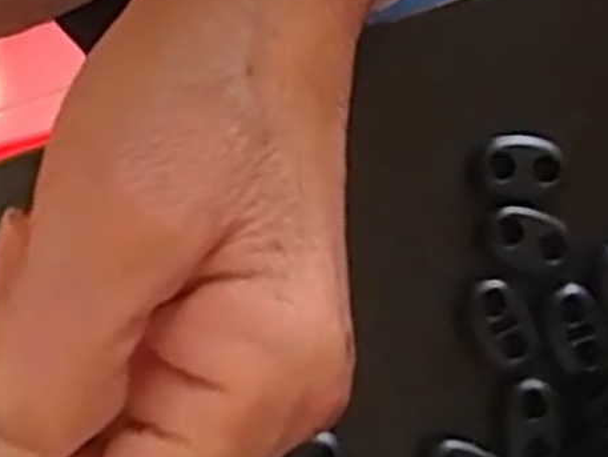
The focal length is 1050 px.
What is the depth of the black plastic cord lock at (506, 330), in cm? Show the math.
Edge pixels: (485, 279), (515, 369)
Actual size ≈ 2.1 cm
Size in the image = √((515 - 485)² + (369 - 279)²) = 95 px
Depth = focal length × actual size / size in the image = 1050 × 2.1 / 95 = 23.2 cm
